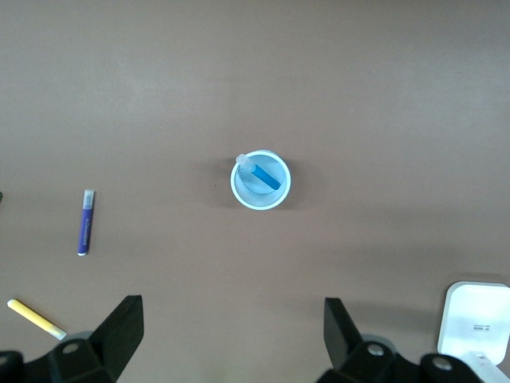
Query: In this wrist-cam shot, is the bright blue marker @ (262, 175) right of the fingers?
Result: yes
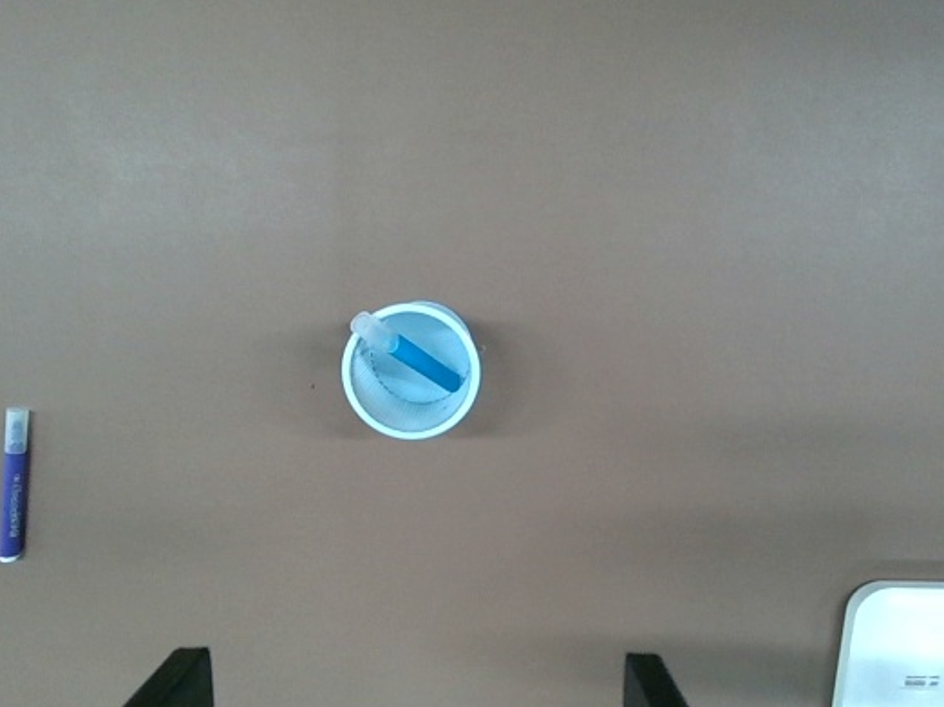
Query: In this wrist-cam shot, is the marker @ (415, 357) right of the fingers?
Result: no
